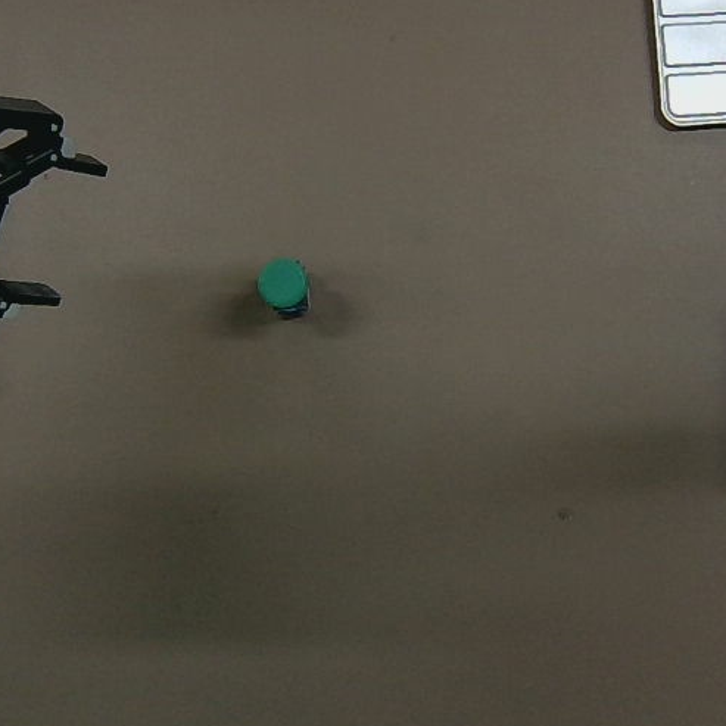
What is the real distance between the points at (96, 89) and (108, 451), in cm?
31.1
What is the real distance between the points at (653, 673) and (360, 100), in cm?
53.5
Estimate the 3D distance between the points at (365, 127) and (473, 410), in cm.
25.8
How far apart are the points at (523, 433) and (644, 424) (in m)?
0.101
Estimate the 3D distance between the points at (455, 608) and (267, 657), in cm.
15.9
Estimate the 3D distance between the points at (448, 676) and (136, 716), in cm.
25.5
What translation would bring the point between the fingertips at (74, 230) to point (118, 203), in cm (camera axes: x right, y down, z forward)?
-2.2, -3.4, 19.4
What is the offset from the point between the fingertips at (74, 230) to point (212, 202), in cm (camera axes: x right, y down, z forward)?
5.8, -3.5, 19.4
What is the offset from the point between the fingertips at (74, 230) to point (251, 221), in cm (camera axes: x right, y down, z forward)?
9.0, -1.9, 19.2
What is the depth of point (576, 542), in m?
0.838
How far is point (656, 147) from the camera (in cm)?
86.4
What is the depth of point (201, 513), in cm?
84.0
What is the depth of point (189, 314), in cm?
85.0
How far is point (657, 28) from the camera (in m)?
0.878
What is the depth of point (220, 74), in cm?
87.2
